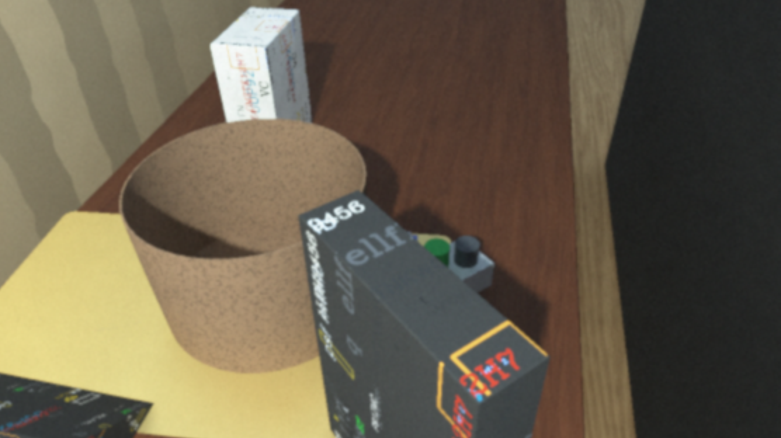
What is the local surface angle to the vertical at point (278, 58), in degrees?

Approximately 0 deg

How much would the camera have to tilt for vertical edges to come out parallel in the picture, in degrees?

Approximately 39 deg

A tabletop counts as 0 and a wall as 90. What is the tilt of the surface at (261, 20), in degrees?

Approximately 0 deg

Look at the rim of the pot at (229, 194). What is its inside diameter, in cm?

Approximately 19.4 centimetres

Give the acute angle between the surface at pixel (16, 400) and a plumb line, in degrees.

Approximately 51 deg

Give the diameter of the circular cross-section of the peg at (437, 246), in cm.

Approximately 2.3 centimetres

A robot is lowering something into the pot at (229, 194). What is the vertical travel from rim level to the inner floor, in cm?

Approximately 12.5 centimetres

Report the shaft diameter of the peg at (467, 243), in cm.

Approximately 2.3 centimetres

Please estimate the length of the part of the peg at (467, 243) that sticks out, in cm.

Approximately 2.0 centimetres

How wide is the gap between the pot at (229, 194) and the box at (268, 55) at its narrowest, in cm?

Approximately 10.8 centimetres

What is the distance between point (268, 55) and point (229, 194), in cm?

Approximately 16.1 centimetres

